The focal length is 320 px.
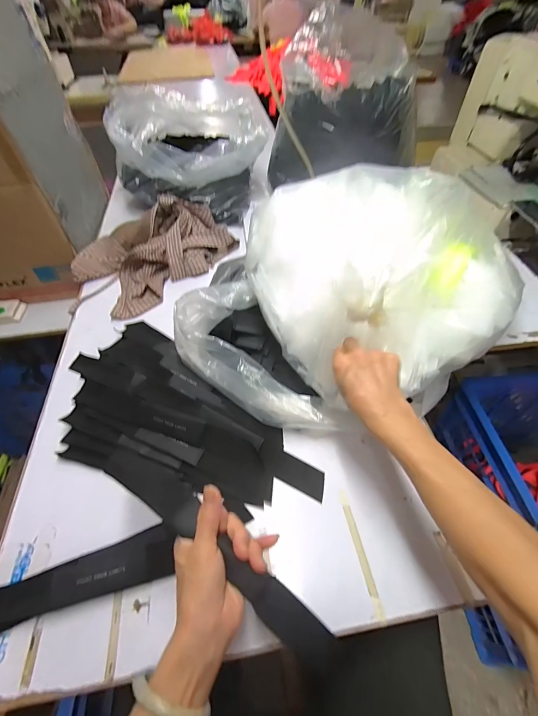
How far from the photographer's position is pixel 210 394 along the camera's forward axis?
510mm

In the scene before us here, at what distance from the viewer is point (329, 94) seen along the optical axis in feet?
2.456

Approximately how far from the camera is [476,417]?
32.44 inches

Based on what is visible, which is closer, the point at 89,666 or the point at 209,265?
the point at 89,666

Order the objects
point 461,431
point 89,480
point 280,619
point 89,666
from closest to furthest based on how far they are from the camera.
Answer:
point 89,666, point 280,619, point 89,480, point 461,431

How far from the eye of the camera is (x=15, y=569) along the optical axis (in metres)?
0.392

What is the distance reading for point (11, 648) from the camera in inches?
13.77

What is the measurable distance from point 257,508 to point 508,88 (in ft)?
3.764

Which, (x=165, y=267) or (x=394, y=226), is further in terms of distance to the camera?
(x=165, y=267)

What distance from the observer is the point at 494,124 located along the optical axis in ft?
2.884

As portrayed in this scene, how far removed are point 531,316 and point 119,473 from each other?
759mm

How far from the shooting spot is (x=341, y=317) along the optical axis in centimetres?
42.6

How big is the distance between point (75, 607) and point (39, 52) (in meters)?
1.032

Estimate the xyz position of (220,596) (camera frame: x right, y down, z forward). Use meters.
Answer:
(-0.042, 0.208, 0.281)

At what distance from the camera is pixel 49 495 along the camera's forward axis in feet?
1.471

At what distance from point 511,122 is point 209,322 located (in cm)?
95.2

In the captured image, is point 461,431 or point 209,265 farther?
point 461,431

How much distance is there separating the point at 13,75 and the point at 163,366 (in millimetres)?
624

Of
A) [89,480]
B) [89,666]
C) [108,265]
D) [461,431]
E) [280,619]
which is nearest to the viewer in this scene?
[89,666]

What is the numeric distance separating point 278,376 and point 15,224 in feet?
2.067

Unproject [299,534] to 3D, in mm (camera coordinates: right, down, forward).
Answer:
(40, 231, 421)

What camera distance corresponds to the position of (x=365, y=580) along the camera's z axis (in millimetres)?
385

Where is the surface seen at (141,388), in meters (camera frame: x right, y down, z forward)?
(-0.191, 0.046, 0.484)
